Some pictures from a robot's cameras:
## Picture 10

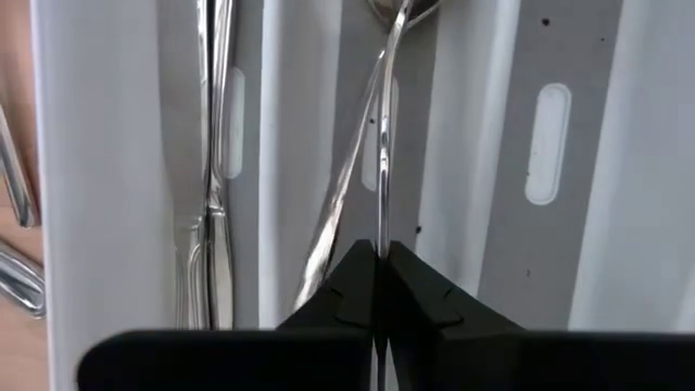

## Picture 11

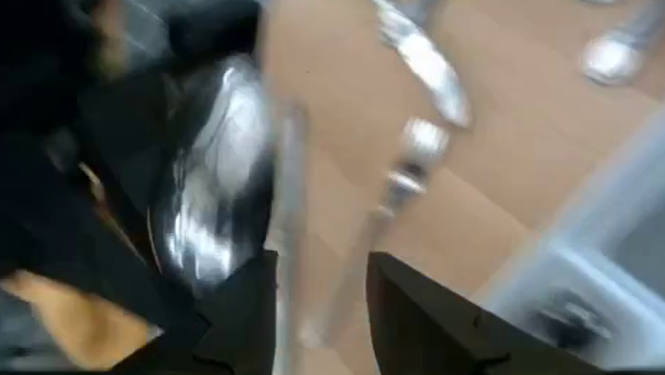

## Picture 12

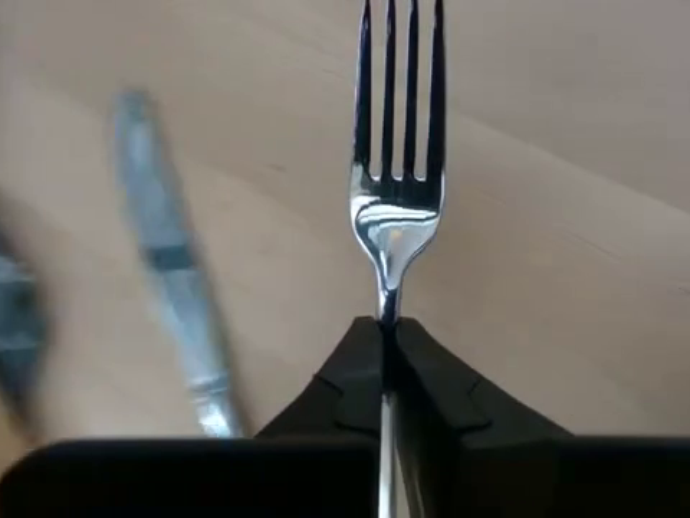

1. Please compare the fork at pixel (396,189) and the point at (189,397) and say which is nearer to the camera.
The fork at pixel (396,189).
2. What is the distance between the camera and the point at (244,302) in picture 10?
~14.7 cm.
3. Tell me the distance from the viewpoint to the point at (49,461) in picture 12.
~3.4 cm.
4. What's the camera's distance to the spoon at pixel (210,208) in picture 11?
~12.6 cm.
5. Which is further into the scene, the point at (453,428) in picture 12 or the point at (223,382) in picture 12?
The point at (223,382) in picture 12.
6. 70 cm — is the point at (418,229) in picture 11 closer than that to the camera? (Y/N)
Y.
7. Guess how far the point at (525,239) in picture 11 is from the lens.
~27.7 cm.
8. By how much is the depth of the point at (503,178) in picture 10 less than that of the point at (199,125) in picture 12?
2.3 cm.
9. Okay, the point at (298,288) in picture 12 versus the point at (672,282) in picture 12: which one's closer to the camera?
The point at (672,282) in picture 12.
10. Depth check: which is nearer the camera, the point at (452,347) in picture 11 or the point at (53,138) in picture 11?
The point at (452,347) in picture 11.
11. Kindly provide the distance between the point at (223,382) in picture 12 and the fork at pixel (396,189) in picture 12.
~9.5 cm.
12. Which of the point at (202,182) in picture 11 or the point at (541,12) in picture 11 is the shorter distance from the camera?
The point at (202,182) in picture 11.
